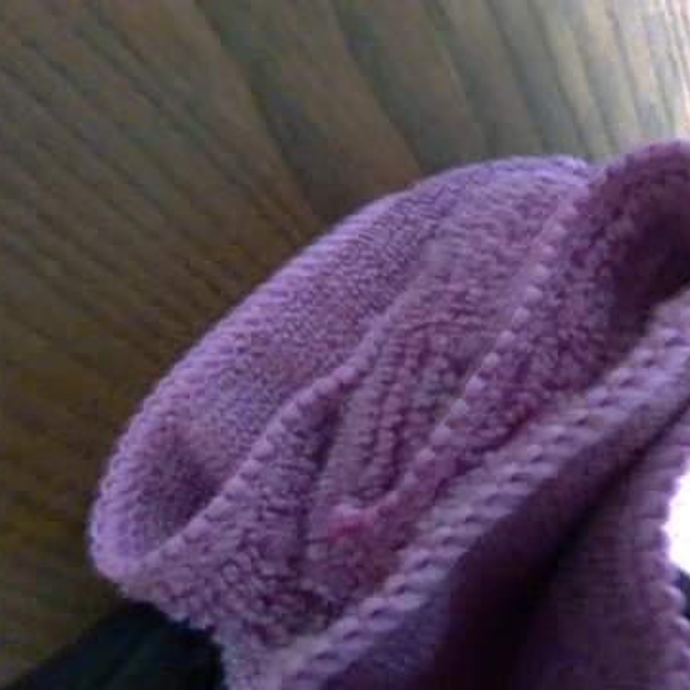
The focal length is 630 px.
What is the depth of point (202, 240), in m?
0.085
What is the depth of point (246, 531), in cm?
6.8
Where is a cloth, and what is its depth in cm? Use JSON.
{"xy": [411, 497], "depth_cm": 6.8}
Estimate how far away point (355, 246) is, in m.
0.088
